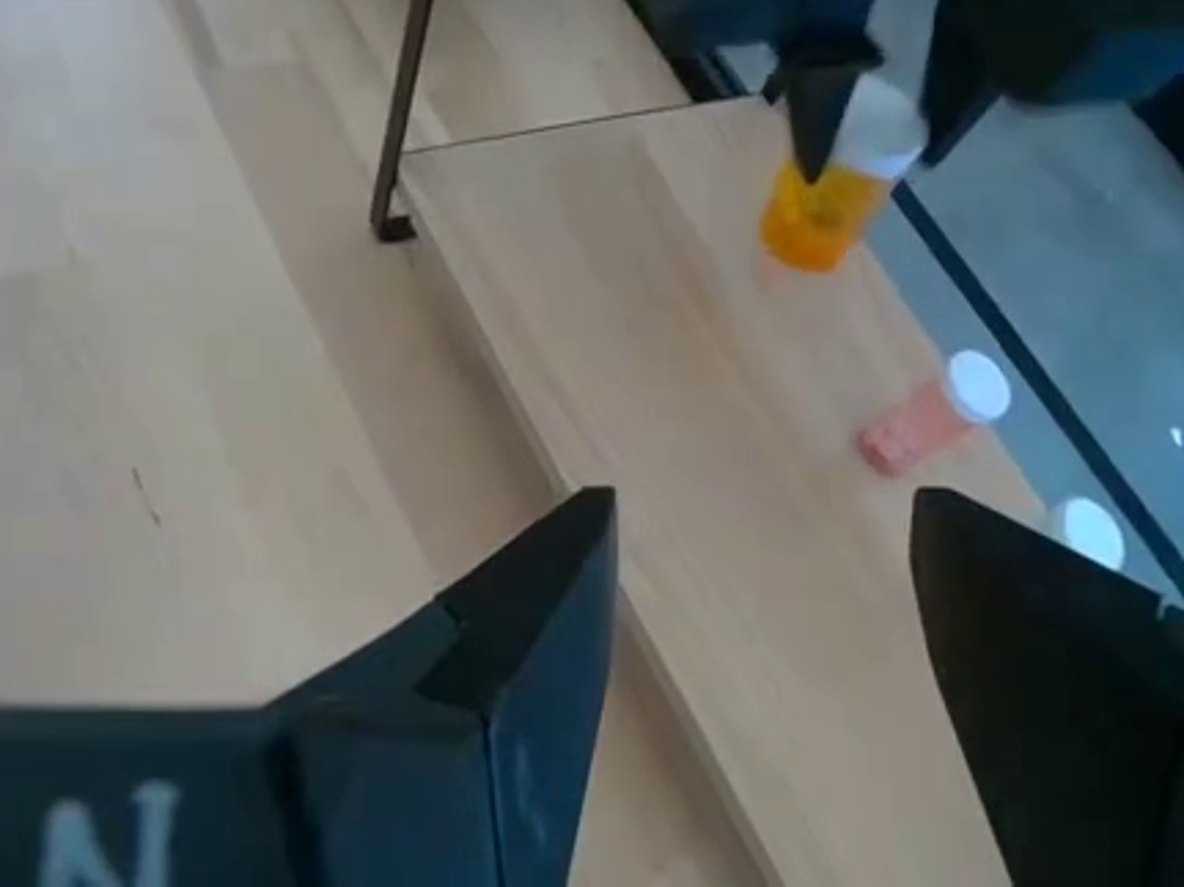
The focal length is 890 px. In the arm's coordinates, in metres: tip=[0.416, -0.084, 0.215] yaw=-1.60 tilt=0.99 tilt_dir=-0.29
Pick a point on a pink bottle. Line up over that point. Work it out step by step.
Pink bottle: at (916, 421)
Spot straight below the gripper: (448, 805)
Gap right in the picture ≈ 0.144 m
Gap up in the picture ≈ 0.131 m
Picture right, in the arm's axes = (cos(yaw), sin(yaw)) = (cos(-1.60), sin(-1.60)) = (-0.029, -1.000)
Picture up, in the arm's axes = (-sin(yaw), cos(yaw)) = (1.000, -0.029)
Move = gap right × picture right + gap up × picture up = 0.144 × (-0.029, -1.000) + 0.131 × (1.000, -0.029) = (0.127, -0.148) m
Goal = tip + move = (0.416, -0.084) + (0.127, -0.148) = (0.543, -0.232) m
Length of the move = √(0.127² + (-0.148)²) = 0.195 m
Lined up before moving (within 0.02 m)? 0.195 ≥ 0.02, so no
